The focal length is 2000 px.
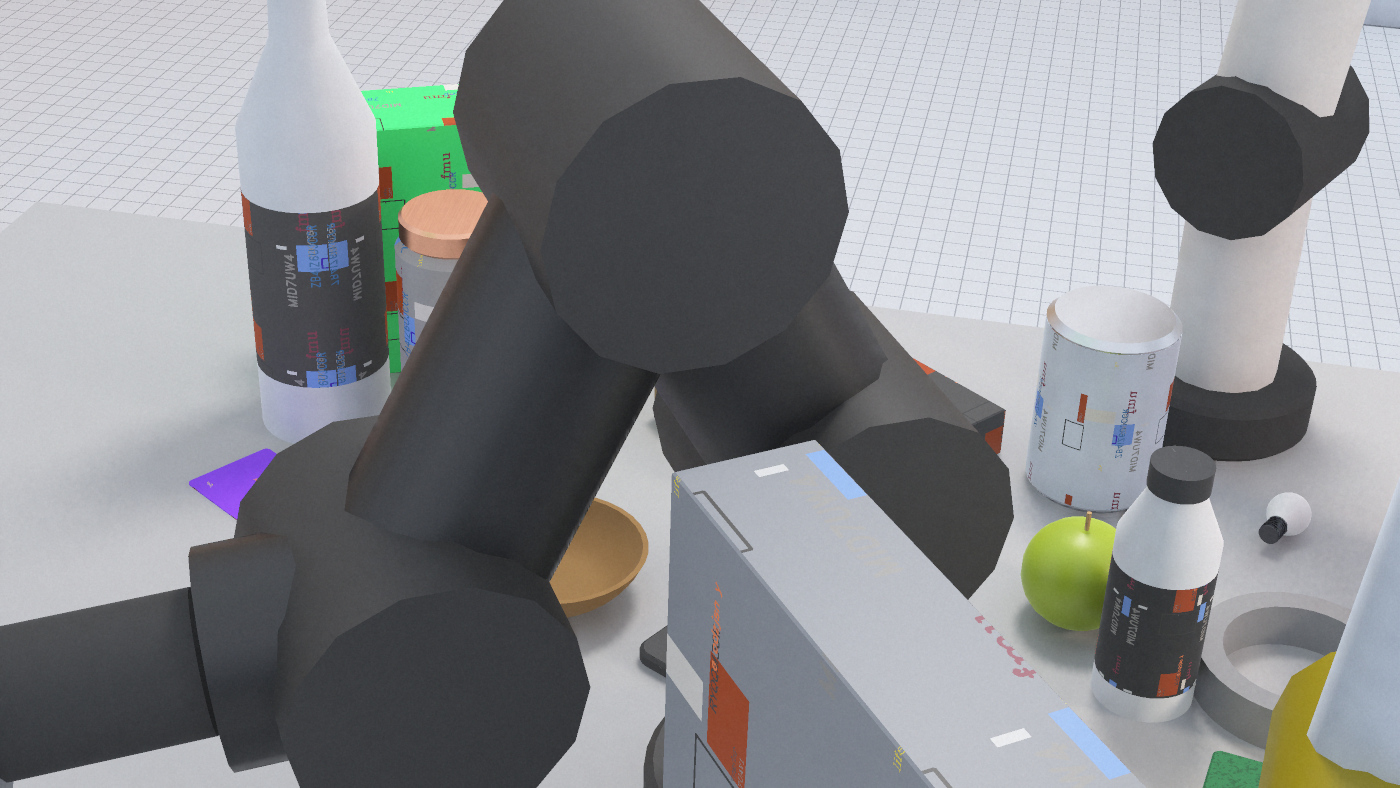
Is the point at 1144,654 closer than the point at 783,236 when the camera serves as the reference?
No

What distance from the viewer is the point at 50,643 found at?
0.70 meters

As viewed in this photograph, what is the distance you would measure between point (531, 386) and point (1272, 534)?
55.6cm

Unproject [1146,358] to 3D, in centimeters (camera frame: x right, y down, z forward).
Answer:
(23.9, -1.9, 107.1)

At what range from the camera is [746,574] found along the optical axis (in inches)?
22.47

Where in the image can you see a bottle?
(1159, 591)

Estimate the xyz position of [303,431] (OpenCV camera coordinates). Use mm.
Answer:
(-229, 22, 1154)

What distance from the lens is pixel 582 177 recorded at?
63.5cm

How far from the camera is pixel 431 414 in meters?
0.69

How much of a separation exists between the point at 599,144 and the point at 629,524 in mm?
450

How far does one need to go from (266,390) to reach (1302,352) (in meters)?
2.04

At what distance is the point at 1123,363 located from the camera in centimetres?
107.0

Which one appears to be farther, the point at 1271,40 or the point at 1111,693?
the point at 1271,40

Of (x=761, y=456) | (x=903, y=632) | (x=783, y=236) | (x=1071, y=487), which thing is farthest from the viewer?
(x=1071, y=487)

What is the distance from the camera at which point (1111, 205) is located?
10.738ft

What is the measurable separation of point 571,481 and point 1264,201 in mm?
544

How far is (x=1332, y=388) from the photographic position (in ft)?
4.11

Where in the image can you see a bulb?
(1285, 517)

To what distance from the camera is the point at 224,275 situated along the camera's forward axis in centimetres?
133.6
